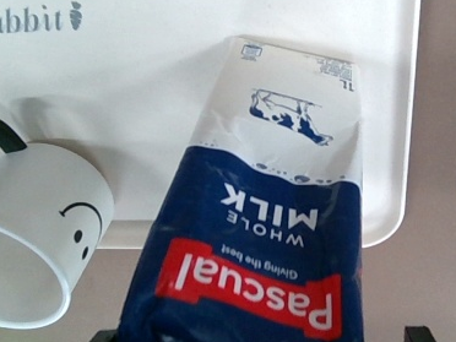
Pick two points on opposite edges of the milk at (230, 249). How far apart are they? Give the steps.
Actual size ≈ 7.0 cm
Edge pixels: (145, 243), (361, 259)
Apparent size = √((361 − 145)² + (259 − 243)²) = 217 px
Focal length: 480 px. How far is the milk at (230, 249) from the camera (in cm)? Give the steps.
Distance from the camera = focal length × actual size ÷ apparent size = 480 × 7.0 ÷ 217 = 15.5 cm
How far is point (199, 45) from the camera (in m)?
0.279
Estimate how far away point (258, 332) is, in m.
0.128
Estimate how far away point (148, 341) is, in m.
0.123
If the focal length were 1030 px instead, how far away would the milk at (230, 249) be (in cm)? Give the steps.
Distance from the camera = focal length × actual size ÷ apparent size = 1030 × 7.0 ÷ 217 = 33.2 cm
